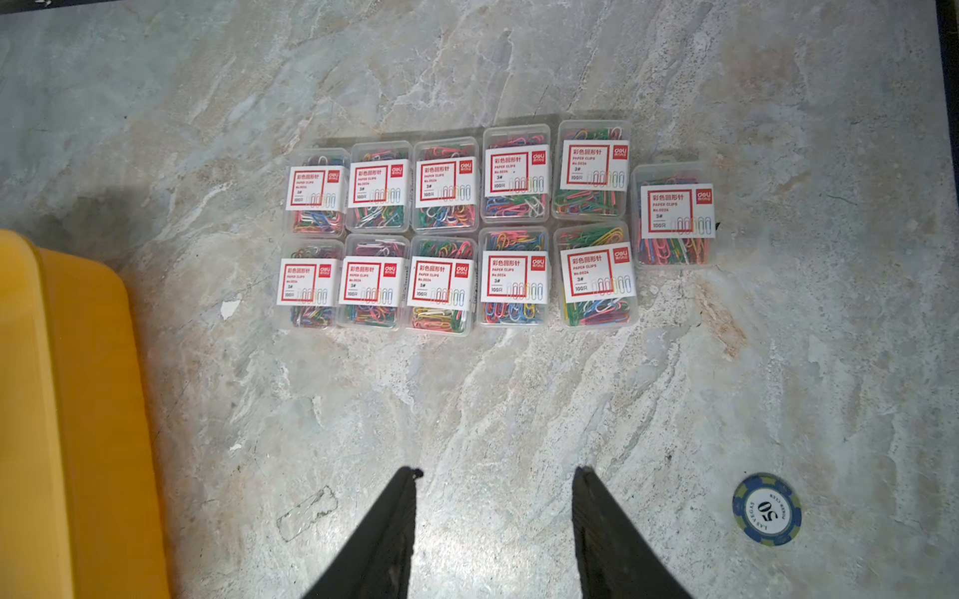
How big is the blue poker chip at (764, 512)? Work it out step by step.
Actual size ≈ 4.2 cm
Endpoints: (745, 533), (789, 486)
Size in pixels = √((789 - 745)² + (533 - 486)²) = 64 px
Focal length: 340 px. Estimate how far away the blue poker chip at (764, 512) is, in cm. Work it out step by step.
Depth = focal length · actual size / size in pixels = 340 · 4.2 / 64 = 22.3 cm
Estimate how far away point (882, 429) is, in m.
0.222
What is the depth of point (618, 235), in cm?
23.8
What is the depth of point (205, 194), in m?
0.324
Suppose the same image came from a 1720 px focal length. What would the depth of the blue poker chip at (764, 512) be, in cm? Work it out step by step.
Depth = focal length · actual size / size in pixels = 1720 · 4.2 / 64 = 112.9 cm
